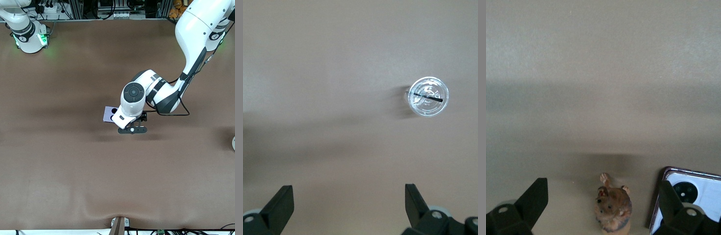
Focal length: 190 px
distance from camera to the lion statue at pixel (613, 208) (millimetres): 156
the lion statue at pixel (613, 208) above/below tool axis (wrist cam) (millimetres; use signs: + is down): 10
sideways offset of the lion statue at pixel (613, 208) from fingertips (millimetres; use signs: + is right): 8
